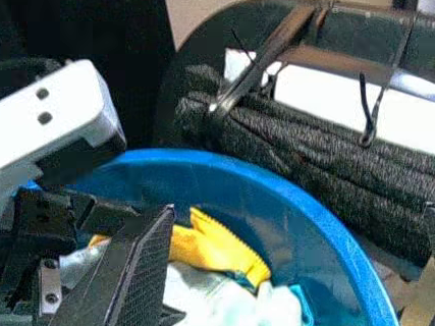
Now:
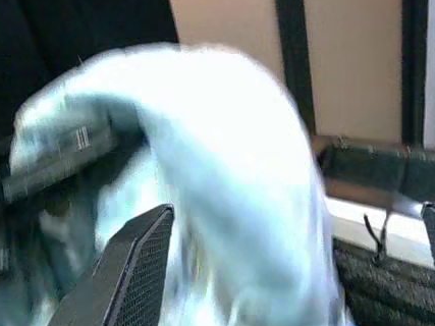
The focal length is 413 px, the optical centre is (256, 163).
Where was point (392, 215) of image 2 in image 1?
[388, 91]
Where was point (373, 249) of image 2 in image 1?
[361, 131]
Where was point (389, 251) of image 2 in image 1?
[380, 133]
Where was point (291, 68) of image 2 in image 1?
out of view
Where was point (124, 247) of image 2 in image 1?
on the gripper
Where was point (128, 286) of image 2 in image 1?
on the gripper
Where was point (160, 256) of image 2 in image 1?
on the gripper
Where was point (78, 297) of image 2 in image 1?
on the gripper
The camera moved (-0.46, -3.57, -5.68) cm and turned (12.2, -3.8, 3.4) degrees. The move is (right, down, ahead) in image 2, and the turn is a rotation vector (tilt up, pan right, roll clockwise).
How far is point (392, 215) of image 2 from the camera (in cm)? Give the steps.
Match in image 1: (388, 91)
Lens distortion: small
With the camera's turn undone = (388, 91) rotated by (-12.2, 3.8, -3.4) degrees = (415, 170)
Disparity in y = 170 - 215 = -45 px
Pixels from centre = 170 - 163 = 7 px
Depth = (focal length * move down - pixels from centre * move ahead) / disparity = (413 * (-3.57) - 7 * (-5.68)) / (-45) = (-1474.41 - (-39.76)) / (-45) = -1434.65 / (-45) = 31.9 cm
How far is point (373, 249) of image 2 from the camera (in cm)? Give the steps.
Match in image 1: (361, 131)
Lens distortion: small
With the camera's turn undone = (361, 131) rotated by (-12.2, 3.8, -3.4) degrees = (392, 212)
Disparity in y = 212 - 249 = -37 px
Pixels from centre = 212 - 163 = 49 px
Depth = (focal length * move down - pixels from centre * move ahead) / disparity = (413 * (-3.57) - 49 * (-5.68)) / (-37) = (-1474.41 - (-278.32)) / (-37) = -1196.09 / (-37) = 32.3 cm
